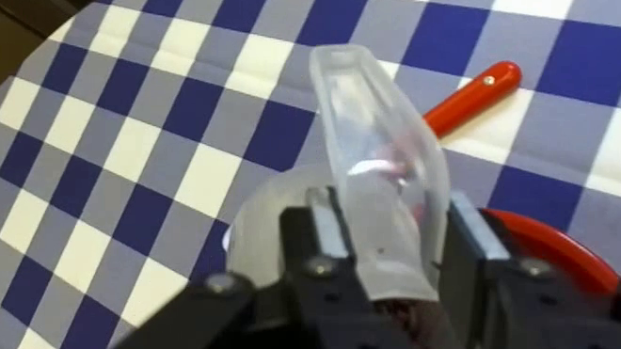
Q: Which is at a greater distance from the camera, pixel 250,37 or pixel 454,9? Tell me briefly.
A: Probably pixel 250,37.
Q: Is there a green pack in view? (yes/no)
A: No.
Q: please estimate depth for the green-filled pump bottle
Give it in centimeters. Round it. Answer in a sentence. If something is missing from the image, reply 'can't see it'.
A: can't see it
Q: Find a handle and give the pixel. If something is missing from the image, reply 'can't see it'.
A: 384,187
